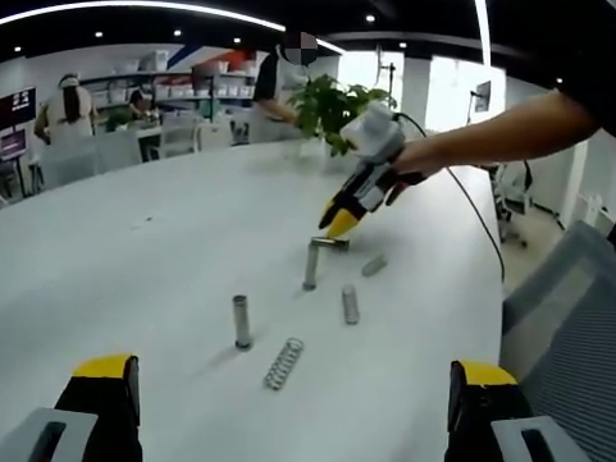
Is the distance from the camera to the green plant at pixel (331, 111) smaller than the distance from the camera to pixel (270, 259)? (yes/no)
No.

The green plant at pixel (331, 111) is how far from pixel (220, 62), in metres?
5.125 metres.

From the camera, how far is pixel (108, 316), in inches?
9.0 inches.

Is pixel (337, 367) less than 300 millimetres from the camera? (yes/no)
Yes.

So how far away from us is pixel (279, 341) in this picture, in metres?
0.240 metres.

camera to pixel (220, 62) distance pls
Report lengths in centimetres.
449.6 centimetres.

